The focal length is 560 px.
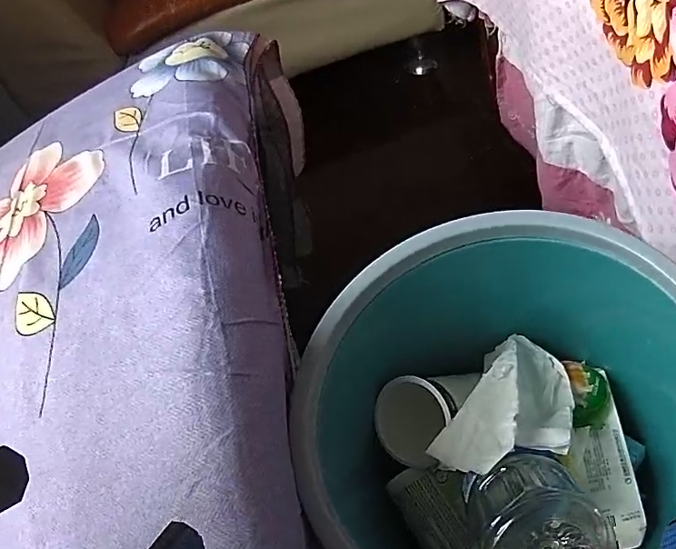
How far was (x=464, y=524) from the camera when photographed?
32.5cm

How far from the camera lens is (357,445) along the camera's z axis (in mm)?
336

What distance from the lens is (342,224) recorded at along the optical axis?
1.05 metres

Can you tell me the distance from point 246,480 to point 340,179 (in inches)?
37.55

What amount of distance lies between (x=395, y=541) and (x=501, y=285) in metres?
0.18

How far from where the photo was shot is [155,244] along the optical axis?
318 millimetres

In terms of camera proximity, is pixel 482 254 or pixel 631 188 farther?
pixel 631 188

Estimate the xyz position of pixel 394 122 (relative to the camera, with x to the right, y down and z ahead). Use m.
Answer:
(0.114, -0.333, 1.183)

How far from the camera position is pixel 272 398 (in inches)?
10.10

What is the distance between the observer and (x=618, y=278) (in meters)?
0.30

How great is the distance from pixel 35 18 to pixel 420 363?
38.16 inches

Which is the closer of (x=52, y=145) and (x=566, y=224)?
(x=566, y=224)

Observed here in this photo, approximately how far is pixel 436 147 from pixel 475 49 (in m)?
0.34

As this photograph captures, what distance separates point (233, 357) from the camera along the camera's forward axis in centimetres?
25.6

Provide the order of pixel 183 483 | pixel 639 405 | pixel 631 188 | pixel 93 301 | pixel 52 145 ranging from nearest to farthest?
pixel 183 483 → pixel 93 301 → pixel 639 405 → pixel 631 188 → pixel 52 145

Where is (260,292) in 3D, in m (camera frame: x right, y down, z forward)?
(-0.042, 0.009, 0.304)

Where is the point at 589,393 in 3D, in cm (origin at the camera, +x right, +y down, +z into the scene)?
(16.4, 7.5, 33.4)

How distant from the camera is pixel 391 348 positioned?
34.9 cm

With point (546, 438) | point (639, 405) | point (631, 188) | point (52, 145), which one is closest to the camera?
point (546, 438)

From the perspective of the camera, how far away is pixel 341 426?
0.32 metres

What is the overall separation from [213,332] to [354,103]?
1.08 metres

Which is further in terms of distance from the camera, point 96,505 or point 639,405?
point 639,405

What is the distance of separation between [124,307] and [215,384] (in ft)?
0.30
